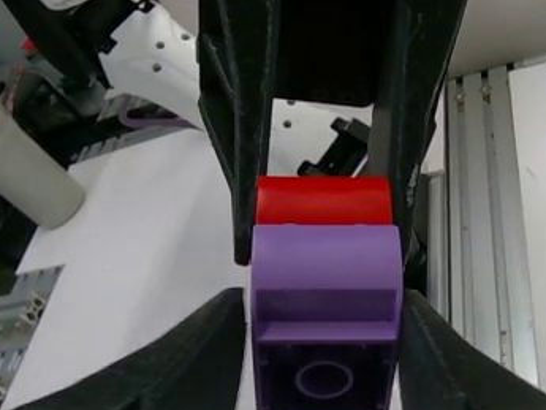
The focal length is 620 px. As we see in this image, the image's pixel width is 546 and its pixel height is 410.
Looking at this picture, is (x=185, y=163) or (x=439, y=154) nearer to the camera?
(x=439, y=154)

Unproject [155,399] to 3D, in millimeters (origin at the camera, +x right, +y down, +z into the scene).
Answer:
(-15, 26, 83)

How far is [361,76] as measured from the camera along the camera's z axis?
0.176 metres

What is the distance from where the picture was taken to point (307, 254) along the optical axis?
0.427ft

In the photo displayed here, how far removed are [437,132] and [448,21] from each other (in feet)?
1.681

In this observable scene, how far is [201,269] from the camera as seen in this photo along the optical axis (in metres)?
0.697

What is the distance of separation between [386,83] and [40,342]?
693mm

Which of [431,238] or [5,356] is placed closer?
[431,238]

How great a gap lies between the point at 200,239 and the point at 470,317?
34.7cm

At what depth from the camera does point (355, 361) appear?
0.436ft

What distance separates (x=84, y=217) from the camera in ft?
2.957

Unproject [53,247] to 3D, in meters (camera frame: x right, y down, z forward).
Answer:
(-0.300, 0.059, 0.890)

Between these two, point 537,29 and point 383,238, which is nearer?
point 383,238

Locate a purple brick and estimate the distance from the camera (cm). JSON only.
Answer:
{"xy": [325, 331], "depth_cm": 12.9}

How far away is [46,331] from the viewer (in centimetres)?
76.7

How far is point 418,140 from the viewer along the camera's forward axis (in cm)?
16.4

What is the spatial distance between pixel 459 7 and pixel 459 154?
48.1 centimetres

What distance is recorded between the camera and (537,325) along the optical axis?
457 mm
